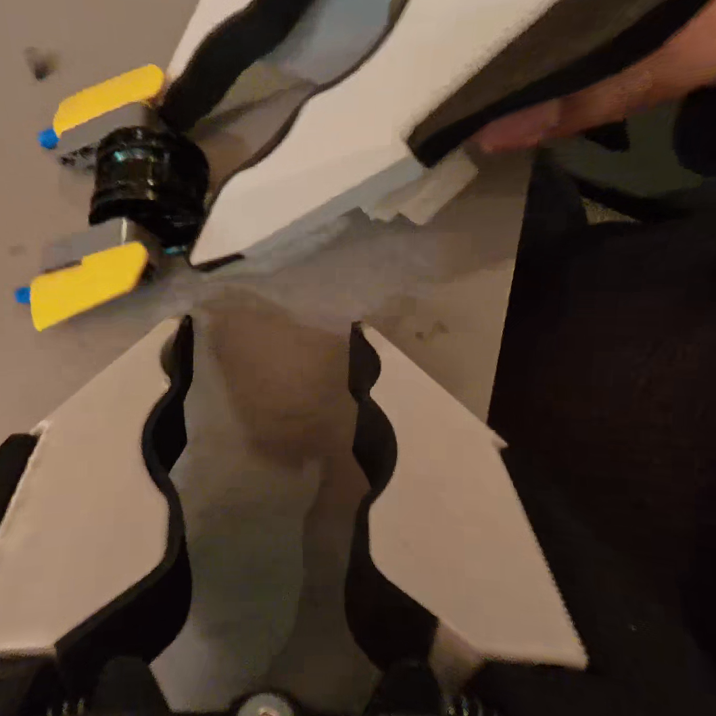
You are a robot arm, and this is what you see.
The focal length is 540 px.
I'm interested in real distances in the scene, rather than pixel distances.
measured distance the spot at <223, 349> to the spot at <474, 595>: 101 mm.
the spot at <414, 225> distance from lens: 176 mm.
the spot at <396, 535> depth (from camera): 77 mm.
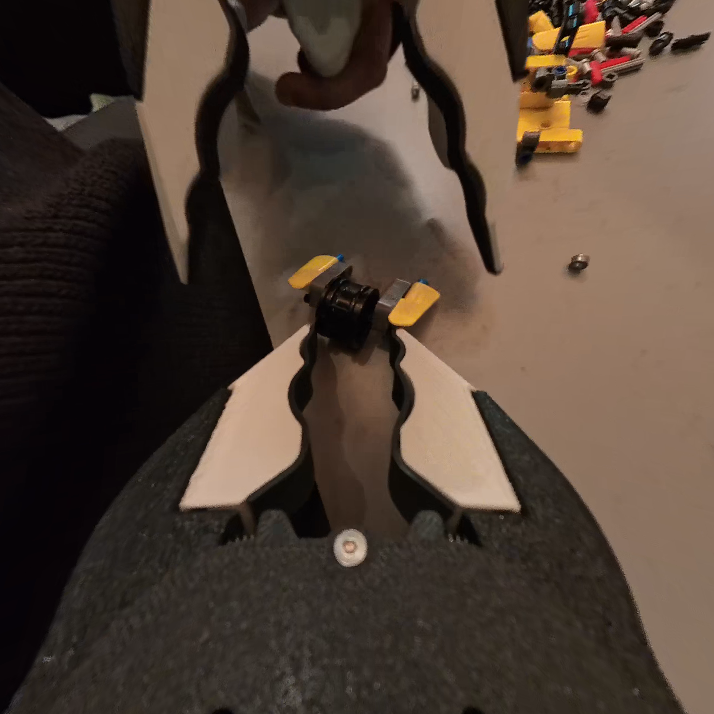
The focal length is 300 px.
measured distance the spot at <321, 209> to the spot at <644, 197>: 173 mm.
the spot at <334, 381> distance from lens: 154 mm.
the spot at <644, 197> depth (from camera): 154 mm.
